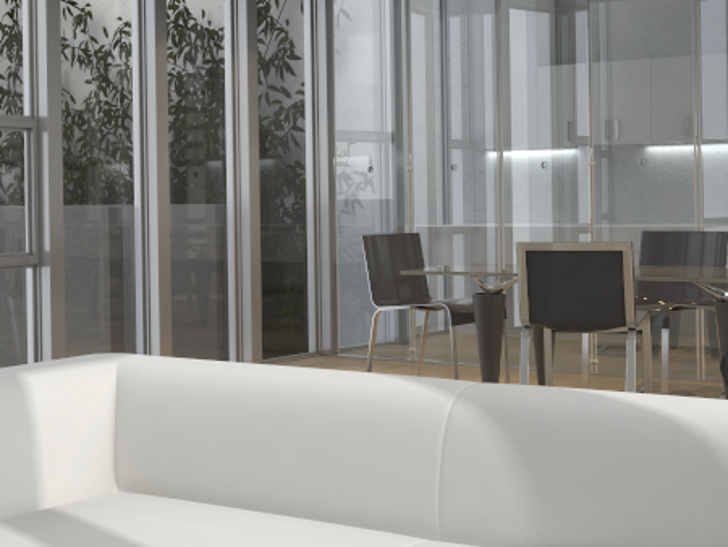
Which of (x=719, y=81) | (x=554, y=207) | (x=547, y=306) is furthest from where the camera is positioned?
(x=554, y=207)

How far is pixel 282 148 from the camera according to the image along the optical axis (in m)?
9.96

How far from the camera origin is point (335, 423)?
11.6ft

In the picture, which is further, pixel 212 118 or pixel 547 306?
pixel 212 118

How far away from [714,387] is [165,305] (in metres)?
3.29

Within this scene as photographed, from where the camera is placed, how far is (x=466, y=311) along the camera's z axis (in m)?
7.99

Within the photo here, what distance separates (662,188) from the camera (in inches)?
350

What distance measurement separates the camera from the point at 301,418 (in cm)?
358

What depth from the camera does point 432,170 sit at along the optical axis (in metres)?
9.75

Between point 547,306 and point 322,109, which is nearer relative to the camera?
point 547,306

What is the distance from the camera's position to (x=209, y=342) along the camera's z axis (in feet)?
30.7

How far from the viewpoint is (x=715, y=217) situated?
873 cm

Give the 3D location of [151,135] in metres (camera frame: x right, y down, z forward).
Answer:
(-1.31, -0.85, 8.72)

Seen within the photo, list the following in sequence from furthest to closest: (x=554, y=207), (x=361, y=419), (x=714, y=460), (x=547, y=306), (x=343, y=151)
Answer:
(x=343, y=151) → (x=554, y=207) → (x=547, y=306) → (x=361, y=419) → (x=714, y=460)

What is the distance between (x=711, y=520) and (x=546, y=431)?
16.1 inches

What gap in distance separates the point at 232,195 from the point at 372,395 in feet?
20.1

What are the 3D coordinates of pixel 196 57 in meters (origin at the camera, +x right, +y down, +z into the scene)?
(-1.08, -1.40, 9.17)

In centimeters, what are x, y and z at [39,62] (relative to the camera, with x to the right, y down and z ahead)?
(-183, -119, 795)

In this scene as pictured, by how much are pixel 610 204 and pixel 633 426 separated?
605cm

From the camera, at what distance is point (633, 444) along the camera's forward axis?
3.11 m

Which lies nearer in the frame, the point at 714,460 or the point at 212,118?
the point at 714,460

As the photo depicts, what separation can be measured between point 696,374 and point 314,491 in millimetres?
5739

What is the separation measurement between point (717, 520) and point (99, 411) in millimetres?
1700
